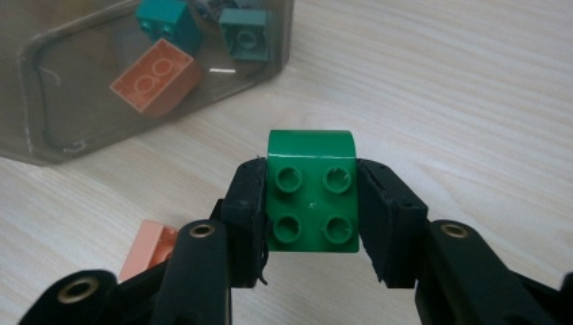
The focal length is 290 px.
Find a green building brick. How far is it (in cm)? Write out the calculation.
Position in the image: (311, 165)
Opposite edges: (312, 132), (312, 251)
Apparent size = 251 - 132 = 119 px
Real size: about 4.4 cm
Depth = focal length * real size / apparent size = 290 * 4.4 / 119 = 10.7 cm
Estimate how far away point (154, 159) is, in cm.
19.9
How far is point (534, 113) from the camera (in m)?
0.196
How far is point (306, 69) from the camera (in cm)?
21.7
